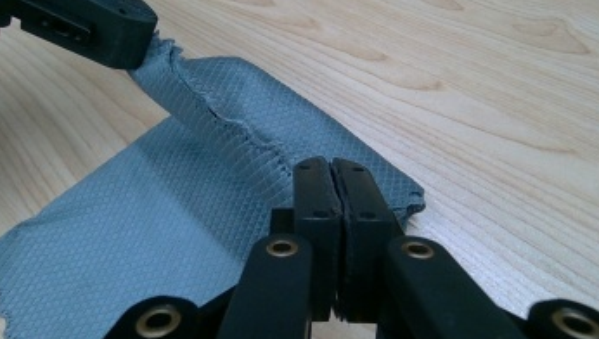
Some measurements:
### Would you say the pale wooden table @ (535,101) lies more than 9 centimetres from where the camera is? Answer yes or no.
yes

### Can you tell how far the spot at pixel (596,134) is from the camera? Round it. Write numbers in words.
seventeen centimetres

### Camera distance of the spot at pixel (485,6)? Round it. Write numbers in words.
twenty-one centimetres

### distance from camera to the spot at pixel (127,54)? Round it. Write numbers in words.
fourteen centimetres

